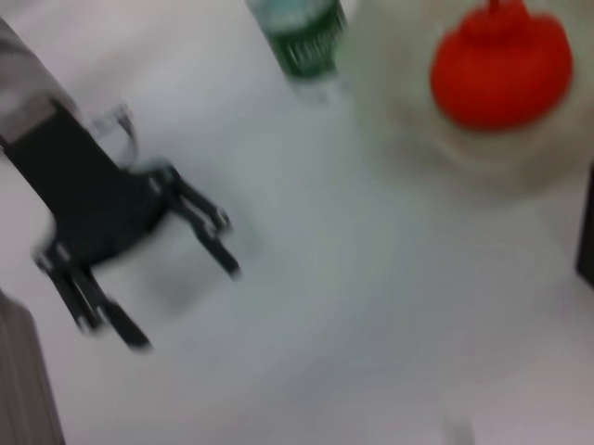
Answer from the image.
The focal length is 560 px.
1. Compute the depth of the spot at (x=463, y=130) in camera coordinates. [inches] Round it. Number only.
15
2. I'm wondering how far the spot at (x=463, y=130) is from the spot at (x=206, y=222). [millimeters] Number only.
179
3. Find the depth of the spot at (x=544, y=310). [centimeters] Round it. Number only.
31
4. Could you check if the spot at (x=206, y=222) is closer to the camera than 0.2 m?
No.
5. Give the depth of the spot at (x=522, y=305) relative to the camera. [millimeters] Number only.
317
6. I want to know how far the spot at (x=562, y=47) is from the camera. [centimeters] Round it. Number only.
34
